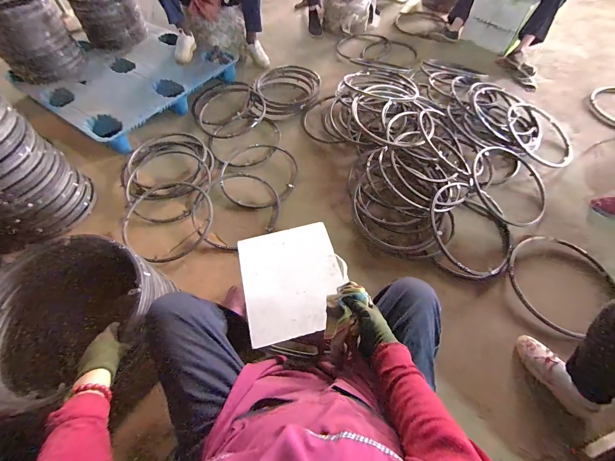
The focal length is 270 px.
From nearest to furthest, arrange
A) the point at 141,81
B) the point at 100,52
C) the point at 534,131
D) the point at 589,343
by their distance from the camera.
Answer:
the point at 589,343 < the point at 534,131 < the point at 141,81 < the point at 100,52

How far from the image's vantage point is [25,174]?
3.411 ft

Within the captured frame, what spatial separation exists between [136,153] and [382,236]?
133.5 cm

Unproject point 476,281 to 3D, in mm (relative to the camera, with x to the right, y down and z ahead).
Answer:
(657, 198, 1040)

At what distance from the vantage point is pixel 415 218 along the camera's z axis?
1.104 meters

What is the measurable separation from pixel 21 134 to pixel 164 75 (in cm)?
89.1

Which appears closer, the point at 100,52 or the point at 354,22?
the point at 100,52

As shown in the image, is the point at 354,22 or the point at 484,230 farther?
the point at 354,22

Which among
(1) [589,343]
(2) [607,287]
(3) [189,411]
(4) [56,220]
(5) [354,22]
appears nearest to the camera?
(3) [189,411]

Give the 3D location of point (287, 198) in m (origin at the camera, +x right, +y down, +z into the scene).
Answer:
(-0.091, -0.147, 1.240)

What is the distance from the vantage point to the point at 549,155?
140.9 centimetres

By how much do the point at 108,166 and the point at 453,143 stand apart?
1773 mm

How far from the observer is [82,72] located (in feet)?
5.836

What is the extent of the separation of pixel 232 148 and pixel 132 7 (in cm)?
142.7

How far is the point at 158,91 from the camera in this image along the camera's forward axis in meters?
1.557

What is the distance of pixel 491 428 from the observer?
858 millimetres

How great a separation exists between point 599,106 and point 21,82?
363.2cm

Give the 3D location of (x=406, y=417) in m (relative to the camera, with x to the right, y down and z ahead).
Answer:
(0.143, 0.271, 0.386)

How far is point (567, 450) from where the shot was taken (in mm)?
751

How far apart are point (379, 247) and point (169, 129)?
1.306 metres

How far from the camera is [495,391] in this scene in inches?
34.87

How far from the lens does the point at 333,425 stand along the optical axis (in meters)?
0.358

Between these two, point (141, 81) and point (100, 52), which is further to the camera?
point (100, 52)
